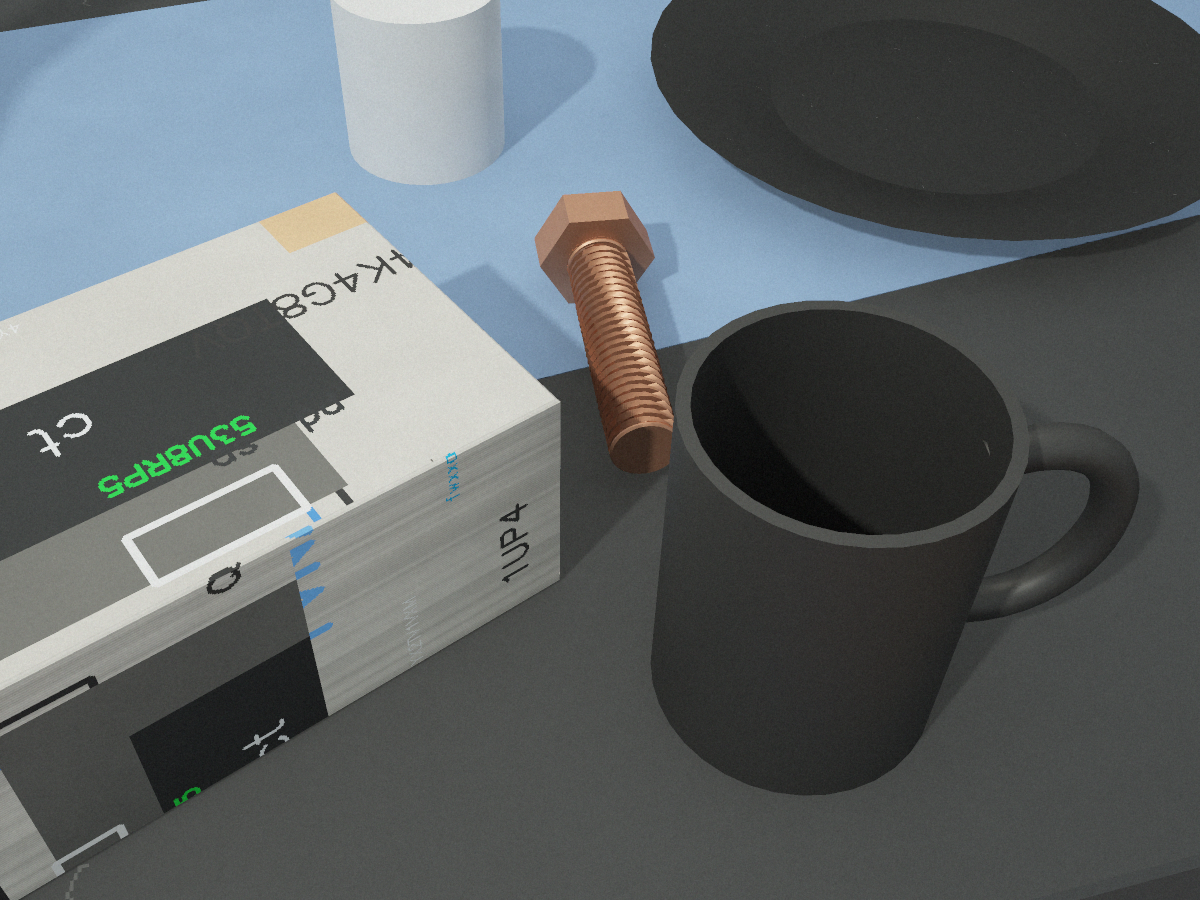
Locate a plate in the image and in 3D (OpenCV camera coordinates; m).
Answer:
(947, 108), at (0.132, -0.129, 0.484)

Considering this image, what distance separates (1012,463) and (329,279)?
0.537 ft

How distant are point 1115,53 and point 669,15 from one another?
177 millimetres

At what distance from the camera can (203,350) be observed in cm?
28.8

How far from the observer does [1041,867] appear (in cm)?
27.7

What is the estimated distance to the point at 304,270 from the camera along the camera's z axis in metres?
0.309

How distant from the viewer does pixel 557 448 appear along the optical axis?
291 mm

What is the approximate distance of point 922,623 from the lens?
9.67 inches

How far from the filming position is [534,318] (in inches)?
15.70

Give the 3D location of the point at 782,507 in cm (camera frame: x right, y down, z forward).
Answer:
(4.5, 1.4, 31.5)

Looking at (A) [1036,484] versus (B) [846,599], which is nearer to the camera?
(B) [846,599]

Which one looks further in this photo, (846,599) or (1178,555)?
(1178,555)

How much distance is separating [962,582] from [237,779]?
164 millimetres

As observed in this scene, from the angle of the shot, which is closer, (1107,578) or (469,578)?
(469,578)

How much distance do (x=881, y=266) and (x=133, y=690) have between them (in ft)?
0.900

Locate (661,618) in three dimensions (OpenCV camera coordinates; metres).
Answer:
(0.014, 0.038, 0.285)

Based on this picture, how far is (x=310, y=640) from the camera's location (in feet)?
0.903

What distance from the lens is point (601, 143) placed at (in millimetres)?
468
